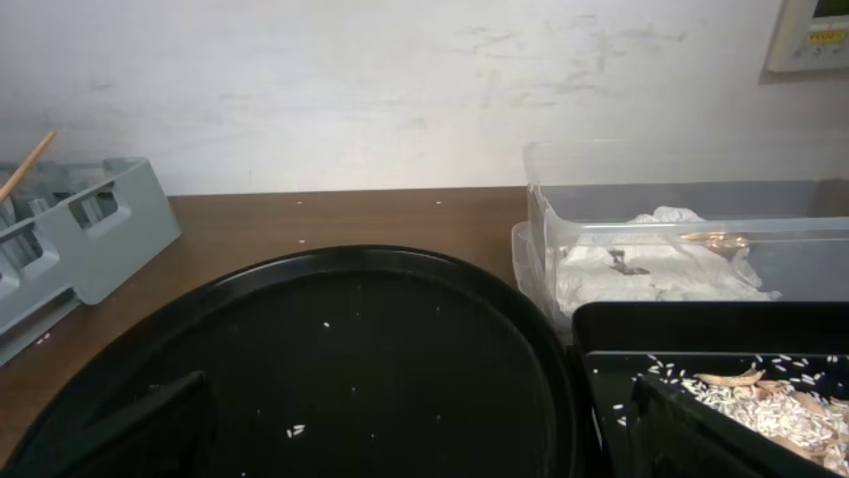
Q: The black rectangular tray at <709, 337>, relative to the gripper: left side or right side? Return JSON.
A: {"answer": "right"}
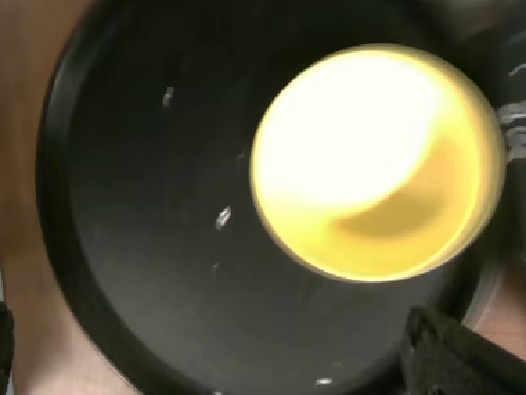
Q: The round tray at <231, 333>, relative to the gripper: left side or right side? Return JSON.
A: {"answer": "right"}
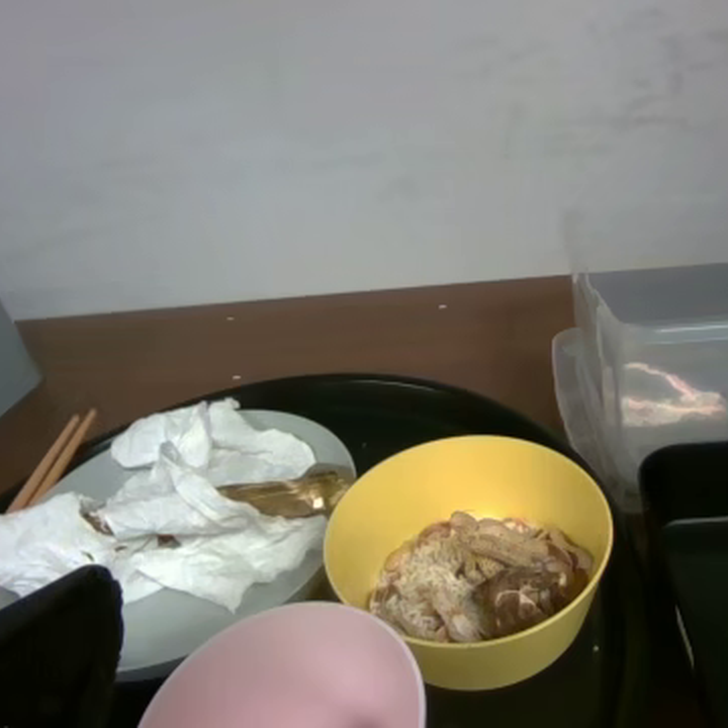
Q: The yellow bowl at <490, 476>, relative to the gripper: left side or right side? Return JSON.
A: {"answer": "right"}
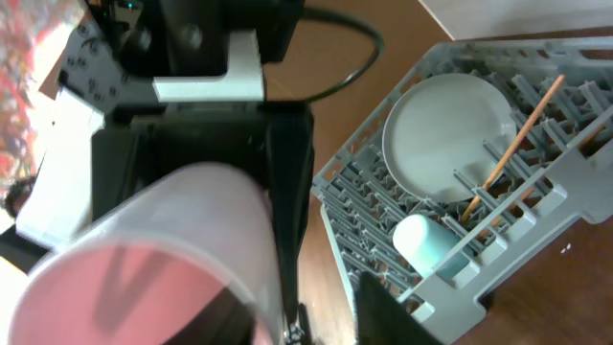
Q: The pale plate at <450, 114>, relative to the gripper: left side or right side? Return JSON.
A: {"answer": "right"}
